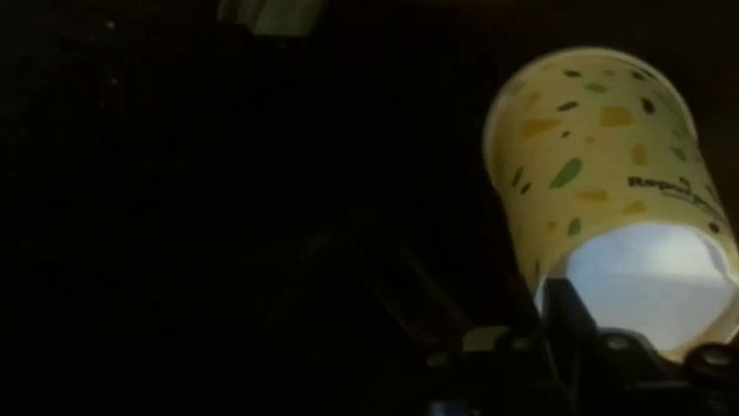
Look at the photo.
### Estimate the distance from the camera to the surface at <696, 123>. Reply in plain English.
In camera coordinates, the surface at <696, 123> has a depth of 9.8 inches.

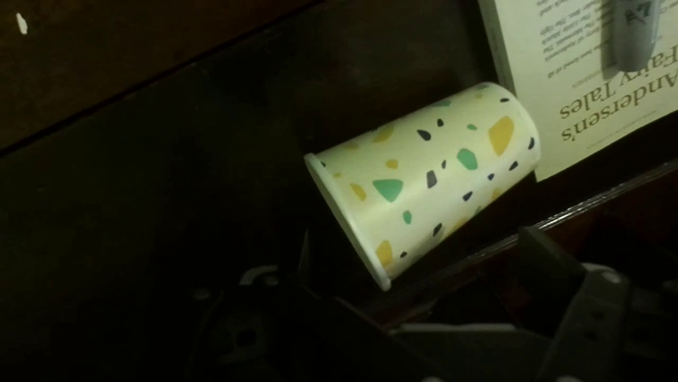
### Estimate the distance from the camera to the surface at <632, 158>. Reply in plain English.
In camera coordinates, the surface at <632, 158> has a depth of 12.3 inches.

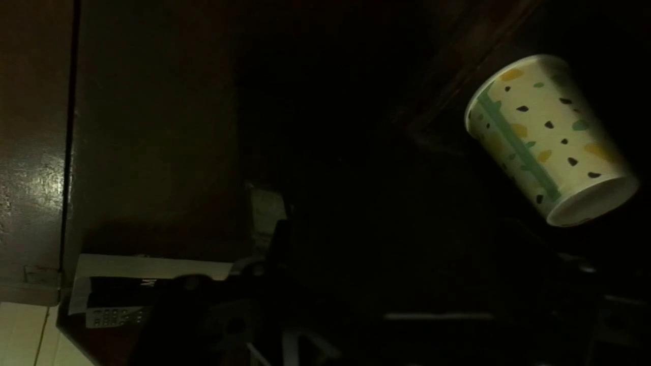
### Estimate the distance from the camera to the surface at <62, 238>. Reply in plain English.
In camera coordinates, the surface at <62, 238> has a depth of 14.5 inches.

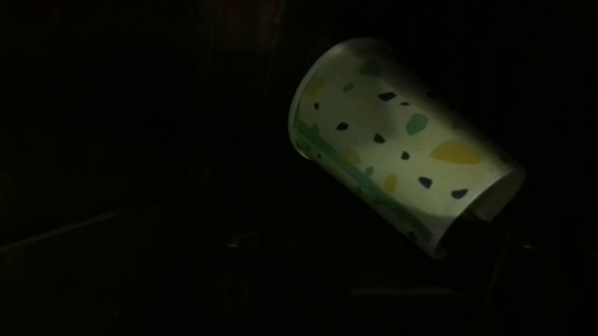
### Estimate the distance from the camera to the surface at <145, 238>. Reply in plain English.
In camera coordinates, the surface at <145, 238> has a depth of 8.5 inches.

